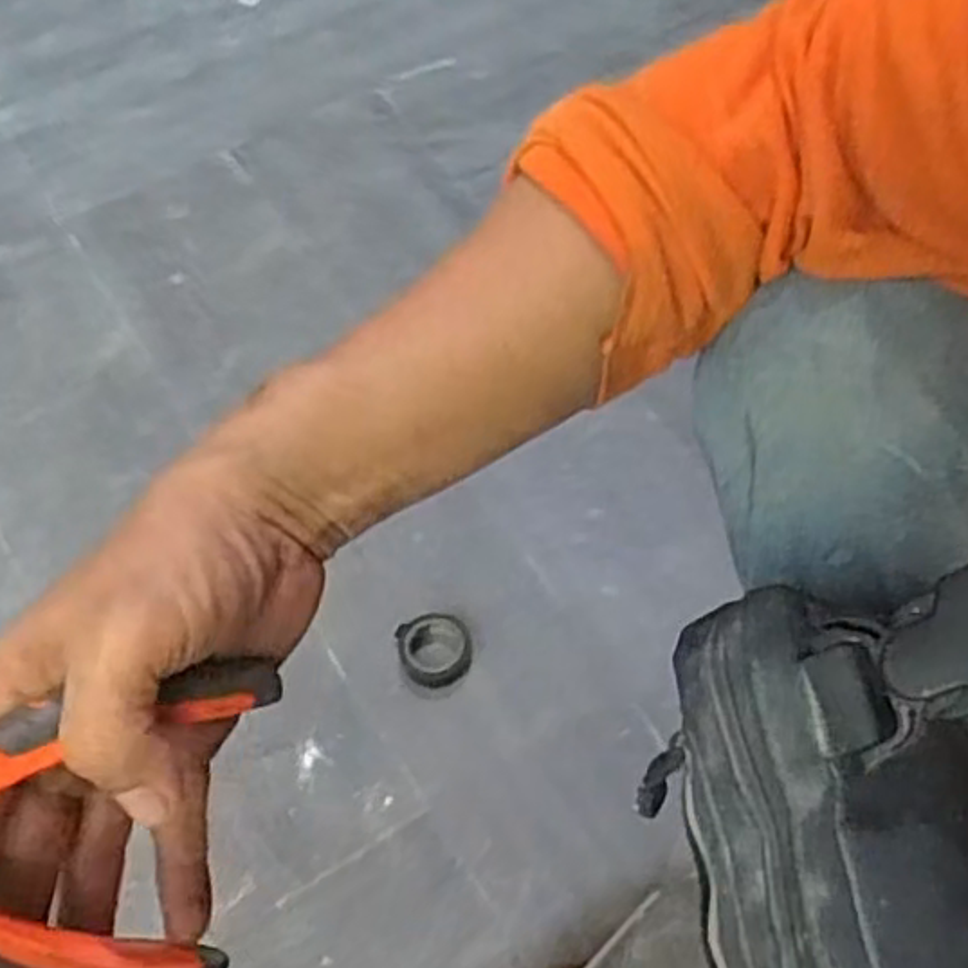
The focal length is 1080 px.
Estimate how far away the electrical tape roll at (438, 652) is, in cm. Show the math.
Edge pixels: (434, 611), (434, 692)
True size ≈ 5.5 cm
Size in the image = 692 − 611 = 81 px
Distance = focal length × true size ÷ size in the image = 1080 × 5.5 ÷ 81 = 73.3 cm
